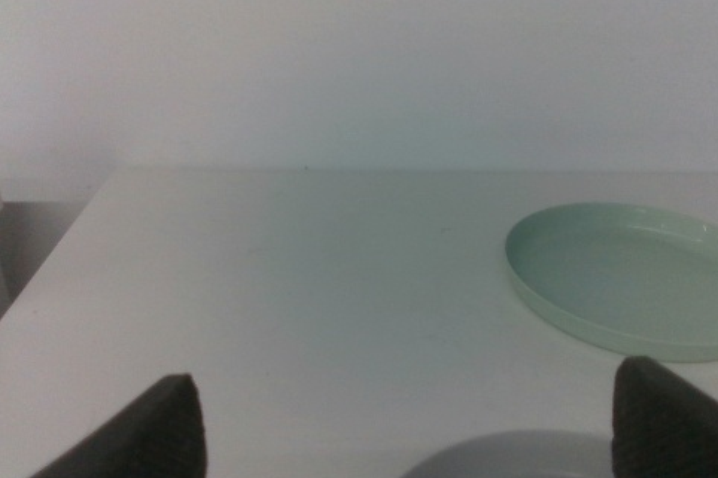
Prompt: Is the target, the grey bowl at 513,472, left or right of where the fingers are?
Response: right

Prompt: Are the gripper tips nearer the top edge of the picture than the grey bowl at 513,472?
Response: Yes.

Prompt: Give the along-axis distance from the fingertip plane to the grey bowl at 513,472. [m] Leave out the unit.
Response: 0.147

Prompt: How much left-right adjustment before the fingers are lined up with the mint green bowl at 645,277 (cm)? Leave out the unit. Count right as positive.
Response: 17.5

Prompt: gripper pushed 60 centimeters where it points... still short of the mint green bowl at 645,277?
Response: No.

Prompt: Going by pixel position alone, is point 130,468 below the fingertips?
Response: Yes.

